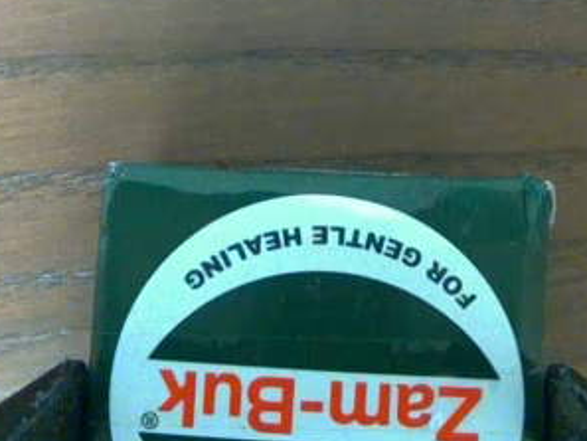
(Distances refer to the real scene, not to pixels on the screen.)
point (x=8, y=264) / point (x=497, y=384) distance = 3in
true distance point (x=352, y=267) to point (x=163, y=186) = 1in
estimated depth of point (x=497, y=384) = 3in
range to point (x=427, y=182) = 3in
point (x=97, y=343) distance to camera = 3in
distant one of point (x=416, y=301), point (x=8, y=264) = point (x=8, y=264)
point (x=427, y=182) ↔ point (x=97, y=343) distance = 2in
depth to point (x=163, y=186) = 3in
